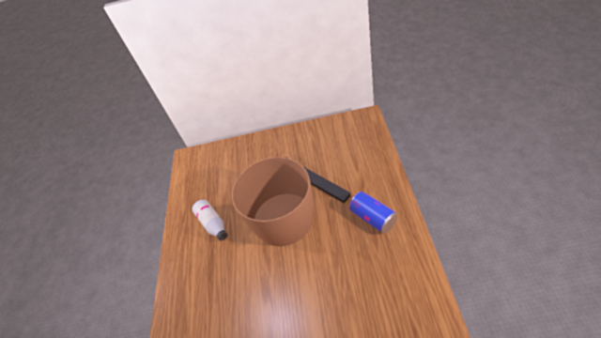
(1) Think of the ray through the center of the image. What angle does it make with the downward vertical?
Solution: 41°
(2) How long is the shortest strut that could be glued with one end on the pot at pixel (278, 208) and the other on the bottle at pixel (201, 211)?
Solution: 0.070 metres
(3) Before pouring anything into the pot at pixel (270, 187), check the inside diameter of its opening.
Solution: 0.207 metres
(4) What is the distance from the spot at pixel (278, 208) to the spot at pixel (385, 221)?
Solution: 0.329 metres
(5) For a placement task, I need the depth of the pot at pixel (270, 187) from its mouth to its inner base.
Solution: 0.153 metres
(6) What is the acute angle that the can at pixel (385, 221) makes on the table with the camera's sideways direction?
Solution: 46°
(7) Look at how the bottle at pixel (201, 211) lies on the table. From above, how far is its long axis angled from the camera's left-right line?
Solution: 52°
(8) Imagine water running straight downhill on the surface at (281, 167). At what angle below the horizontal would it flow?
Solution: 87°
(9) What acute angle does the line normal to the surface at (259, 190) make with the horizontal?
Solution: 8°
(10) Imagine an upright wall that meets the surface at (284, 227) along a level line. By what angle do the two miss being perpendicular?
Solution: 86°
